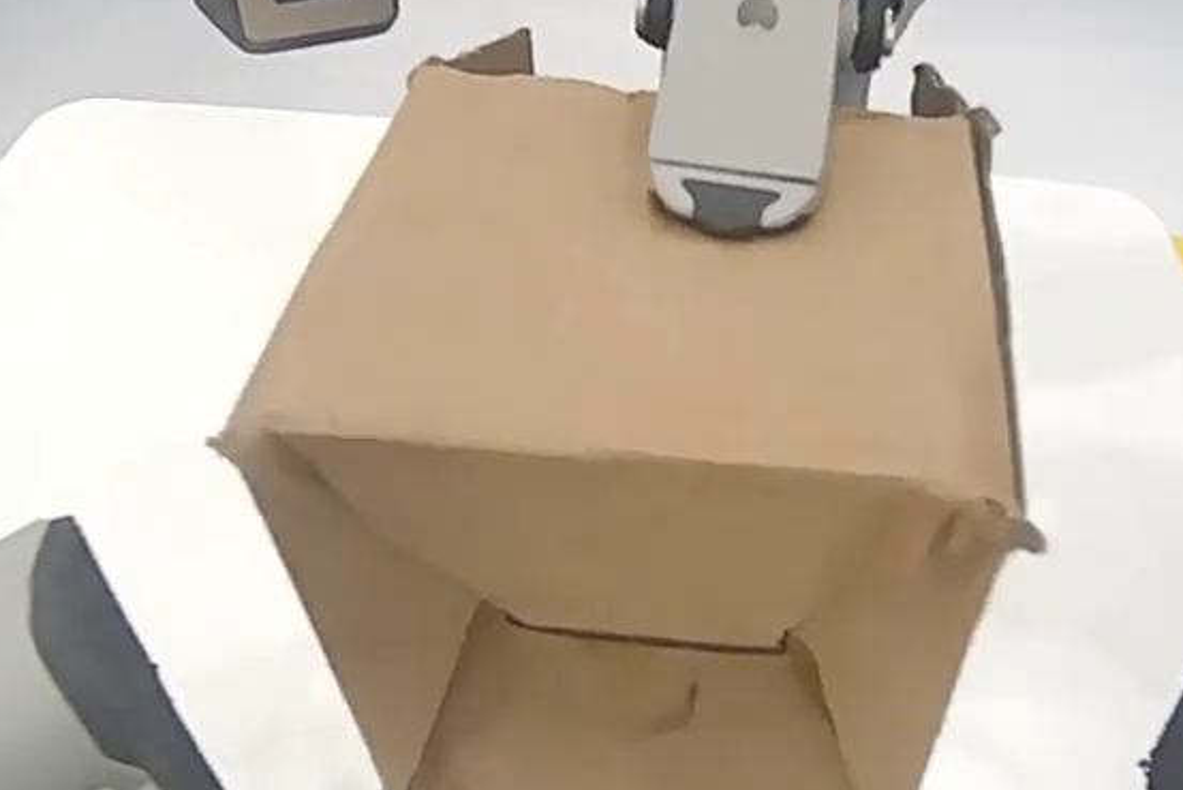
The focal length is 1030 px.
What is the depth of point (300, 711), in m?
0.32
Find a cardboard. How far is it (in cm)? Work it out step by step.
Position in the image: (642, 529)
Edge pixels: (240, 404), (1021, 482)
Apparent span = √((1021 − 240)² + (482 − 404)²) = 785 px
Physical span ≈ 7.5 cm
Depth = focal length × physical span / apparent span = 1030 × 7.5 / 785 = 9.8 cm
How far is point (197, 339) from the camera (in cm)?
42.4
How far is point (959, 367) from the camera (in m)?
0.11
